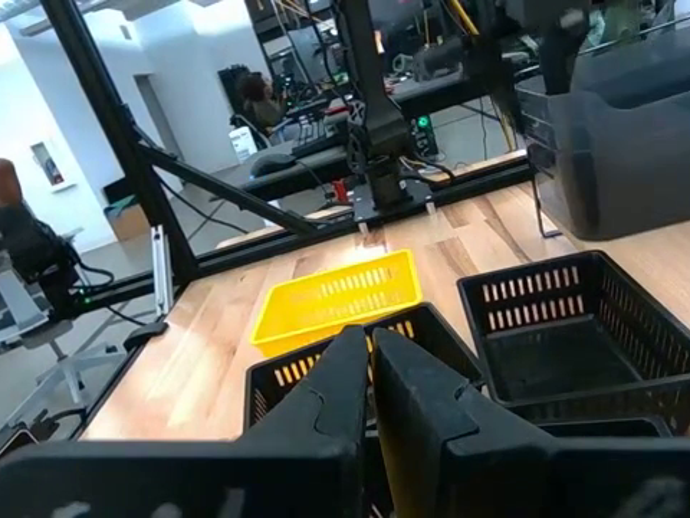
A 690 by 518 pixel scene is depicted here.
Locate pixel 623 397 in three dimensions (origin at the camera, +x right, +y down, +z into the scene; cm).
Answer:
(15.7, 7.8, 26.5)

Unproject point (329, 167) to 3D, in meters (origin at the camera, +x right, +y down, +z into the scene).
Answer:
(-0.033, -0.198, 1.009)

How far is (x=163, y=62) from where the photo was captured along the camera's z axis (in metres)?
4.189

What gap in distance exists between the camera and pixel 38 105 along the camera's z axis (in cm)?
406.6

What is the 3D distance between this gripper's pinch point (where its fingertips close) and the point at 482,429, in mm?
50

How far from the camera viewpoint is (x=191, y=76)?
13.856 feet

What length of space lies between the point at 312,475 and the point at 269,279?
670mm

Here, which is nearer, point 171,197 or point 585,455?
point 585,455

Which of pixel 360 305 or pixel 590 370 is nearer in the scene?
pixel 590 370

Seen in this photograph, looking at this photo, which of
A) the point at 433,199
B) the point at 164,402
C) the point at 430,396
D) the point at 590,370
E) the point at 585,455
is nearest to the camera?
the point at 585,455

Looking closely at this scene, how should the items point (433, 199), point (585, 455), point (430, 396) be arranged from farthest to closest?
point (433, 199)
point (430, 396)
point (585, 455)

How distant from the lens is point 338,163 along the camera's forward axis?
39.37 inches

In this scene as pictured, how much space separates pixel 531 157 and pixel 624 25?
0.203m

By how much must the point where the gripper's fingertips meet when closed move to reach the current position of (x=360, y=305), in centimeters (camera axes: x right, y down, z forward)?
(0.9, 3.1, 38.7)

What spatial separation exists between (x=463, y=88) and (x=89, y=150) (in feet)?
14.331

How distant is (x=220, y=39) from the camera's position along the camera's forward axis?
161.22 inches

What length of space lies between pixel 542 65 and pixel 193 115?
14.410ft

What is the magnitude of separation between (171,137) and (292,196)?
382.4 centimetres

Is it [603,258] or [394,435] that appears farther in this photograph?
[603,258]

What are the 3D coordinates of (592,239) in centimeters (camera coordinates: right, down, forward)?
(23.3, -1.8, 44.2)

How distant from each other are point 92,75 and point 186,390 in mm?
486

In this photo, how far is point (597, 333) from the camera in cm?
37.7

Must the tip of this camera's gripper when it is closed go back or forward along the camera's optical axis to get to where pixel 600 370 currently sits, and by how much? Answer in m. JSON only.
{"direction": "forward", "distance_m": 0.231}

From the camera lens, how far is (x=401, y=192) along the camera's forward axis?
73.8 centimetres

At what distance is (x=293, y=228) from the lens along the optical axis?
769 millimetres

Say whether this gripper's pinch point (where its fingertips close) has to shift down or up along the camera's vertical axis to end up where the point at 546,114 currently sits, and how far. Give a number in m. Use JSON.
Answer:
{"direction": "up", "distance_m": 0.142}

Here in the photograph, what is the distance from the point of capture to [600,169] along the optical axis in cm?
40.0
